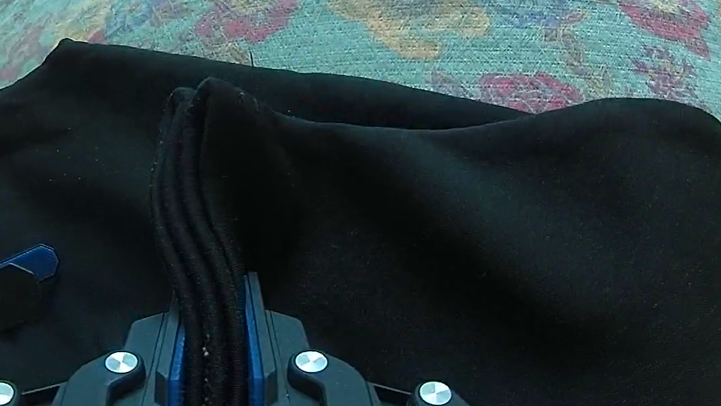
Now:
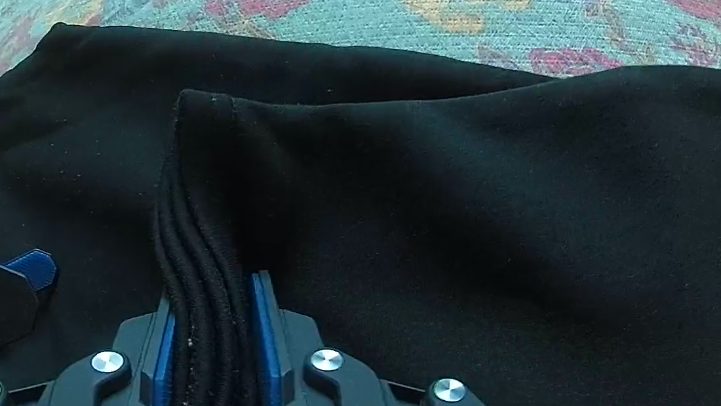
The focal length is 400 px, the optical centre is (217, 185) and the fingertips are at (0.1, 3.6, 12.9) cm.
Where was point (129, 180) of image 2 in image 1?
[126, 186]
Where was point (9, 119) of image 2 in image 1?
[19, 123]
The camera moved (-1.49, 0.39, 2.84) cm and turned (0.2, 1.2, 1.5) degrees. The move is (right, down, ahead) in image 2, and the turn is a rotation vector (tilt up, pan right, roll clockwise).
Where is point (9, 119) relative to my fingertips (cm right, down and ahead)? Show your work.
Same point in image 1: (19, 123)
Lens distortion: too large to triangulate
Depth by eye ~ 22.6 cm
Right of the camera ~ -13.2 cm
Down from the camera ~ -4.2 cm
From the fingertips = (right, down, depth) - fingertips = (-13.2, -4.2, 22.6) - (0.1, 3.6, 12.9) = (-13.3, -7.8, 9.7) cm
If I closed now, would that point be between the fingertips? no
